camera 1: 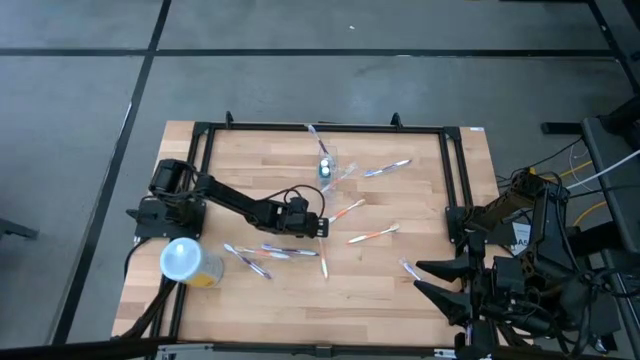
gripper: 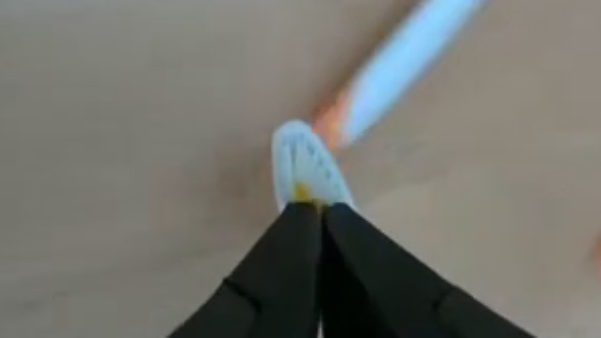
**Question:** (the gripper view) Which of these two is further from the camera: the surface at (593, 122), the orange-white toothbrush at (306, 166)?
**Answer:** The surface at (593, 122)

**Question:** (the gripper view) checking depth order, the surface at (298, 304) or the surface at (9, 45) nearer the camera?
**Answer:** The surface at (298, 304)

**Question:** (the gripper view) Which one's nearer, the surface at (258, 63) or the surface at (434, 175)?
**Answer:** The surface at (258, 63)

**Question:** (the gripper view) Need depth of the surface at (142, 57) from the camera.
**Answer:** 4.5 inches

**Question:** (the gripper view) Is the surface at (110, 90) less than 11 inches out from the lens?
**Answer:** Yes

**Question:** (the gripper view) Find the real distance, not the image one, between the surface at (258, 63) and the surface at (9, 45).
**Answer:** 1.8 inches

